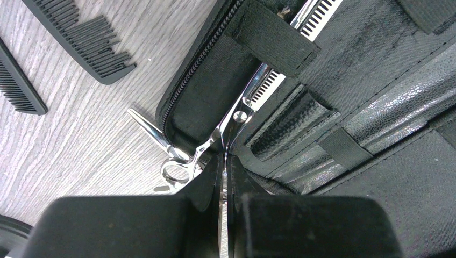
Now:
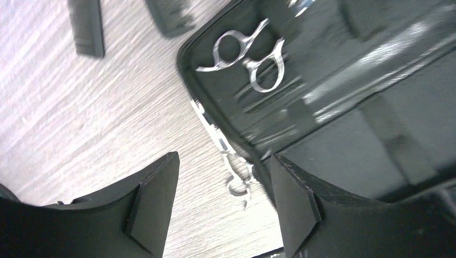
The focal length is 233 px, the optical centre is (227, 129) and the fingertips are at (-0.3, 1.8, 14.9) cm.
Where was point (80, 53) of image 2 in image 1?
[21, 110]
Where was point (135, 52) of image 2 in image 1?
[79, 102]
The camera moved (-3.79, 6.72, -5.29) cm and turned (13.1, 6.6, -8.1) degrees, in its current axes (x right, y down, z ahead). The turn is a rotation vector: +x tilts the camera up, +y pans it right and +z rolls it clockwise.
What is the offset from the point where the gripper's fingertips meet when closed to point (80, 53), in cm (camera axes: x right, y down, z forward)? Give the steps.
In image 1: (21, 110)
Lens distortion: small
Corrected for the turn = (21, 110) rotated by (-13.1, -6.6, 8.1) degrees = (-29, 130)
Disparity in x = -29 - 80 = -109 px
Pixels from centre = -29 - 227 = -256 px
Depth = (focal length × move right - pixels from centre × move ahead) / disparity = (233 × (-3.79) - (-256) × (-5.29)) / (-109) = (-883.07 - 1354.24) / (-109) = -2237.31 / (-109) = 20.5 cm
Right of the camera ≈ -13.1 cm
Down from the camera ≈ -6.8 cm
Offset = (right, down, depth) - fingertips = (-13.1, -6.8, 20.5) - (-0.3, 1.8, 14.9) = (-12.8, -8.6, 5.6) cm
Between the fingers? no
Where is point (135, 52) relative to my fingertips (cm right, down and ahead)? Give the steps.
In image 1: (79, 102)
Lens distortion: small
Corrected for the turn = (79, 102) rotated by (-13.1, -6.6, 8.1) degrees = (42, 131)
Disparity in x = 42 - 135 = -93 px
Pixels from centre = 42 - 227 = -185 px
Depth = (focal length × move right - pixels from centre × move ahead) / disparity = (233 × (-3.79) - (-185) × (-5.29)) / (-93) = (-883.07 - 978.65) / (-93) = -1861.72 / (-93) = 20.0 cm
Right of the camera = (x - centre x) × depth / focal length = (135 - 227) × 20.0 / 233 = -7.9 cm
Down from the camera = (y - centre y) × depth / focal length = (52 - 129) × 20.0 / 233 = -6.6 cm
Offset = (right, down, depth) - fingertips = (-7.9, -6.6, 20.0) - (-0.3, 1.8, 14.9) = (-7.6, -8.4, 5.1) cm
Between the fingers? no
